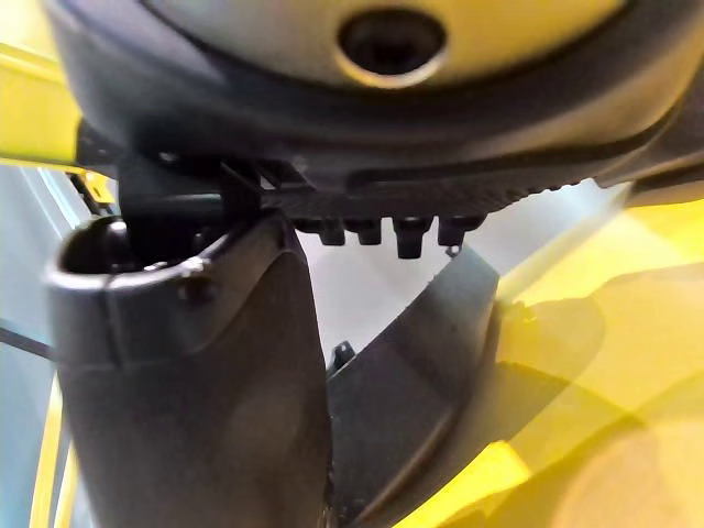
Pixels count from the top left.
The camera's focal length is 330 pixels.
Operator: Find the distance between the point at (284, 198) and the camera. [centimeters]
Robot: 7.4 centimeters.
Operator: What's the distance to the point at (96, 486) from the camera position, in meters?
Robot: 0.048 meters.
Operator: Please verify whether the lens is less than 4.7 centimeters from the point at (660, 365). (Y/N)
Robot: N.
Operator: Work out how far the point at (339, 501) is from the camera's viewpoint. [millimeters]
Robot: 91 millimeters.
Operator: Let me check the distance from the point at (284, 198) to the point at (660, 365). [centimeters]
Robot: 10.1 centimeters.
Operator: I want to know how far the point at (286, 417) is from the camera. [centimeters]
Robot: 6.3 centimeters.
